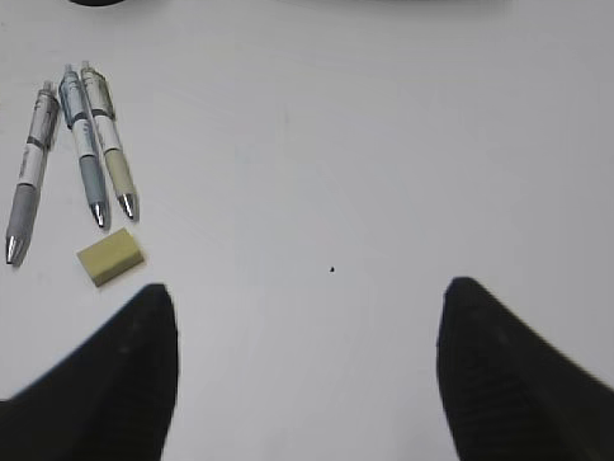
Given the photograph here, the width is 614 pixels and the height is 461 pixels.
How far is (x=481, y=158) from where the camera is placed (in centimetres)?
38.8

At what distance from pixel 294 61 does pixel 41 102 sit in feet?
0.567

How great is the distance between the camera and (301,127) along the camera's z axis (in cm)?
40.6

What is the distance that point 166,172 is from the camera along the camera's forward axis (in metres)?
0.389

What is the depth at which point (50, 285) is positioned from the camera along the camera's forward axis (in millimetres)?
352

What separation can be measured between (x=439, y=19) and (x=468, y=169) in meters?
0.139

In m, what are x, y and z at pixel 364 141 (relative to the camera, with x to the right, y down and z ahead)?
(0.037, -0.057, 0.398)

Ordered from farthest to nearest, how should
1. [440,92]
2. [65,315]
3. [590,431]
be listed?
1. [440,92]
2. [65,315]
3. [590,431]

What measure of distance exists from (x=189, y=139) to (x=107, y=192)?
6.2 cm

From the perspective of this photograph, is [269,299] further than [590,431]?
Yes

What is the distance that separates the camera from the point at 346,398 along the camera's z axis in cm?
31.5

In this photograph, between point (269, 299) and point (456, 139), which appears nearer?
point (269, 299)

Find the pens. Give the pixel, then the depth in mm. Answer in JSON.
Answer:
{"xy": [85, 151], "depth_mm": 392}

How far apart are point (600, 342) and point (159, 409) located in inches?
11.10

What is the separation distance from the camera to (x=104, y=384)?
8.4cm

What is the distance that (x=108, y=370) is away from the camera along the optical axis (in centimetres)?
8.7

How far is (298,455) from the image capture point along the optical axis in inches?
11.90

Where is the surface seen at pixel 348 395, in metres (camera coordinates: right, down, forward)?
(0.021, 0.082, 0.316)
